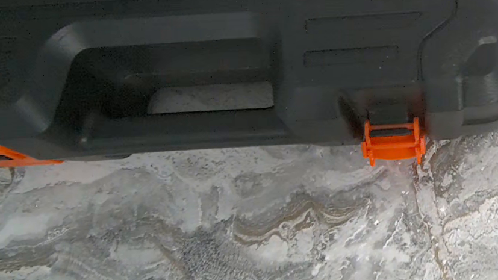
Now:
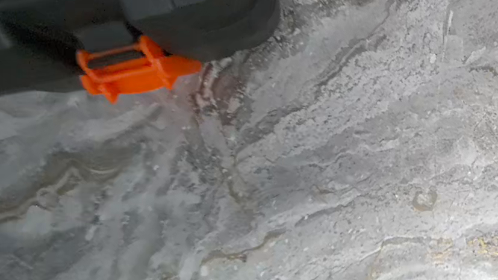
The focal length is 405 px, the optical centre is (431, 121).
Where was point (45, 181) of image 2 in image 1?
[287, 216]
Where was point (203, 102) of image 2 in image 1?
[422, 172]
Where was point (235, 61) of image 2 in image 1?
[452, 142]
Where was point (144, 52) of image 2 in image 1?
[414, 131]
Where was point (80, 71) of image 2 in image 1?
[362, 138]
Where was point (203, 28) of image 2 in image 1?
[471, 122]
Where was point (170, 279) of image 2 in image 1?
out of view
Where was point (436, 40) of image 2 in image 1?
out of view
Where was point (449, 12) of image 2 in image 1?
out of view
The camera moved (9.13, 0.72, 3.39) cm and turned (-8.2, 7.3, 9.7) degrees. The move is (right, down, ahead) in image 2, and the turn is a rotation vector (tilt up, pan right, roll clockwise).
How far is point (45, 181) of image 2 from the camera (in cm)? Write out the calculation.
Same point in image 1: (287, 216)
Lens distortion: small, but non-square pixels can throw off triangulation
Depth by eye ≈ 21.7 cm
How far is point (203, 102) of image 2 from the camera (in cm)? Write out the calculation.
Same point in image 1: (422, 172)
Lens distortion: small
Without the rotation = (422, 172) rotated by (8.2, -7.3, -9.7) degrees = (374, 119)
Shift in x = 374 - 203 = 171 px
Pixels from centre = 374 - 431 = -57 px
Depth = (focal length * move right - pixels from centre * move ahead) / shift = (405 * 9.13 - (-57) * 3.39) / 171 = (3697.65 - (-193.23)) / 171 = 3890.88 / 171 = 22.8 cm
